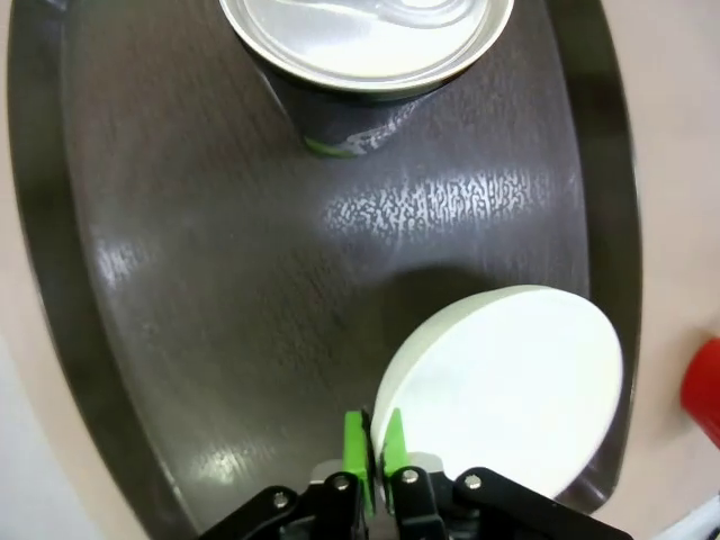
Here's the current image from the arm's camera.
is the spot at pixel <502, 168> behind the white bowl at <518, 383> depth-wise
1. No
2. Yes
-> 2. Yes
